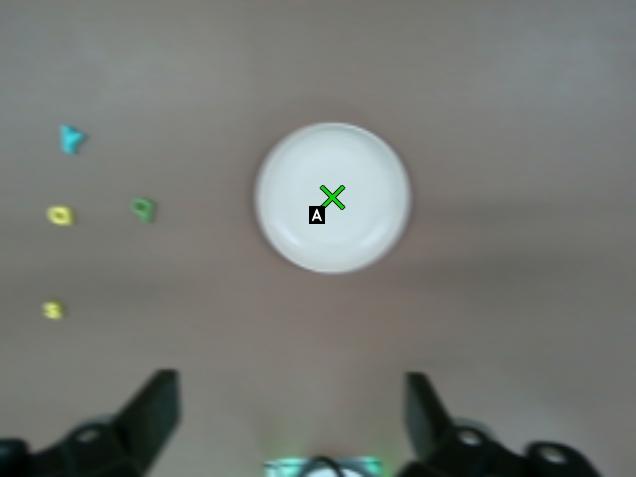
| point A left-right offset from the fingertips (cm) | right 3 |
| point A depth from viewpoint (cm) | 52 |
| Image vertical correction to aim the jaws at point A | up |
